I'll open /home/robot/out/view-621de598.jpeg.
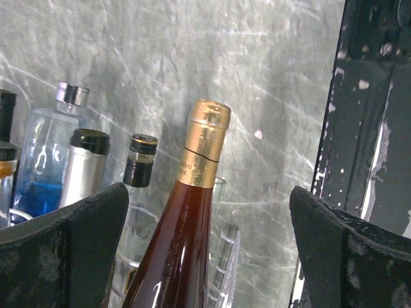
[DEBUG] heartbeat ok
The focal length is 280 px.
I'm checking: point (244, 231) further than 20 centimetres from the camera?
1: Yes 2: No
1
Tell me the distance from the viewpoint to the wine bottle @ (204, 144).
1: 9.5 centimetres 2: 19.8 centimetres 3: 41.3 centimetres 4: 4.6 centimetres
2
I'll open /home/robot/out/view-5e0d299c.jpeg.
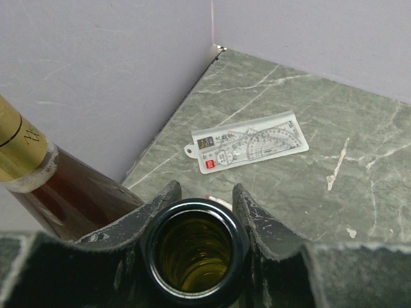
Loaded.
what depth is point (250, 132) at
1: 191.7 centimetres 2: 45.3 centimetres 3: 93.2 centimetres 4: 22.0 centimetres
2
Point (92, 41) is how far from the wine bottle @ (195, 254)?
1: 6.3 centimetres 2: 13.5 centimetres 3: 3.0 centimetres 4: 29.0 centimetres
4
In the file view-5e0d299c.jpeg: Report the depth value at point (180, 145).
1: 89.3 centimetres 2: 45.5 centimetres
2
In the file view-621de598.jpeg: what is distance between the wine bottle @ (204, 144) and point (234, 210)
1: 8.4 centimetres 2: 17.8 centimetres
2
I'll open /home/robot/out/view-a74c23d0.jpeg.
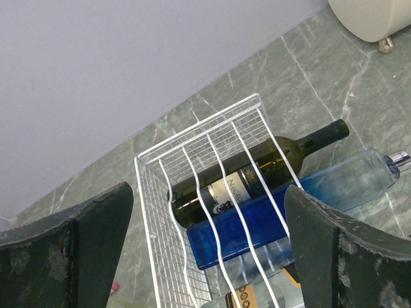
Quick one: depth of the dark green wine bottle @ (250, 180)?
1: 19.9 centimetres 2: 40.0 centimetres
2
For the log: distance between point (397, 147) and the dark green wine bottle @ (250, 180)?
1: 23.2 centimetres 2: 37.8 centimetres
1
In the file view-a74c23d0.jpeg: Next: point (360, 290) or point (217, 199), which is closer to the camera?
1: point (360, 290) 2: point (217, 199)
1
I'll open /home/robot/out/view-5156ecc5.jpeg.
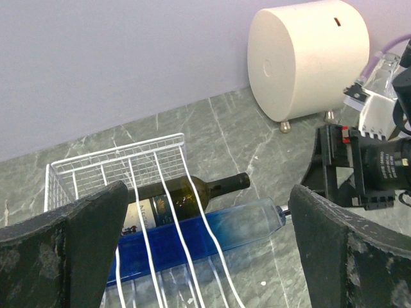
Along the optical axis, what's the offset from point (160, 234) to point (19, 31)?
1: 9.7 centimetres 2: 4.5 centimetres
1
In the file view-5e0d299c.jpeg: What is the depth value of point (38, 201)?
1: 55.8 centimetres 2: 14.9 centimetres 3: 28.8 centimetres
2
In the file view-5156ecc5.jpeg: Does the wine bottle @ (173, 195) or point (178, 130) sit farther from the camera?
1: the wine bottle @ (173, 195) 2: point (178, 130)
2
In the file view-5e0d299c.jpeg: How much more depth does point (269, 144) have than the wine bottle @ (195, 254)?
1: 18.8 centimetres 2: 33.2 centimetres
2
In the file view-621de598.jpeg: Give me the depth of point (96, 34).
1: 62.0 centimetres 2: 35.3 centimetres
2
